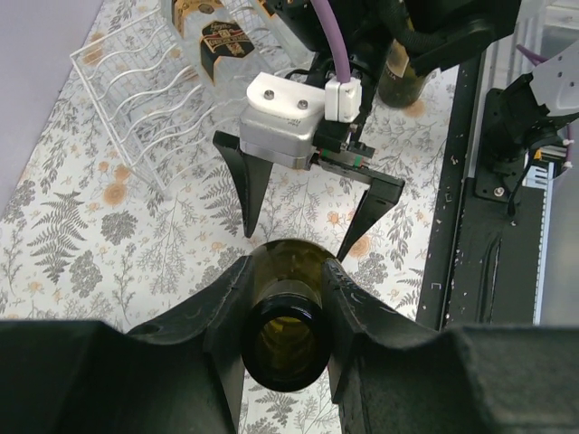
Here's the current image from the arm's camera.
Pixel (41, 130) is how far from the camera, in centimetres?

63.7 centimetres.

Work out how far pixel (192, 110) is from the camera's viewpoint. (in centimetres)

63.0 centimetres.

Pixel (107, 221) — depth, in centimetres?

58.7 centimetres.

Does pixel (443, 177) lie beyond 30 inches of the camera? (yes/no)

No.

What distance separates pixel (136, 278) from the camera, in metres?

0.559 metres.

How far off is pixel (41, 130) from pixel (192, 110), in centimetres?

28.1 centimetres.

